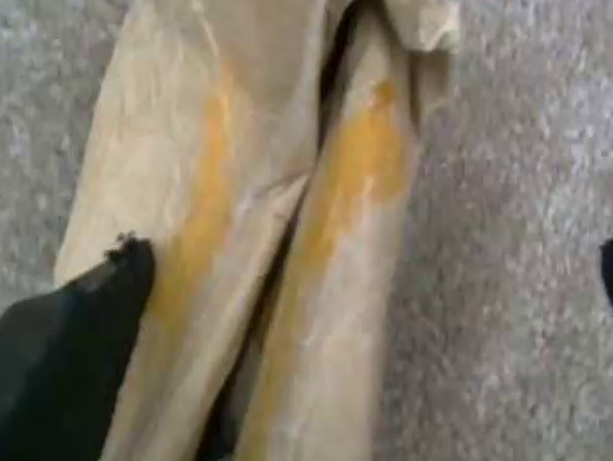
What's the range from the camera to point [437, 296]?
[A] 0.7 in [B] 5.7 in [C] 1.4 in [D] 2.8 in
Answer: B
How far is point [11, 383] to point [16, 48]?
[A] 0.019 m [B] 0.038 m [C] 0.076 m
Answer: C
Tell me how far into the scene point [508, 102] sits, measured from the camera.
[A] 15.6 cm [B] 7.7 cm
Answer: A
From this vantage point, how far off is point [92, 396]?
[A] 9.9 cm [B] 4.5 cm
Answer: A
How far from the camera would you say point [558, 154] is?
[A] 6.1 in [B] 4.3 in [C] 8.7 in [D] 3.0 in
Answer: A
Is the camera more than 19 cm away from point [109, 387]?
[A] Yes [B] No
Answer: B
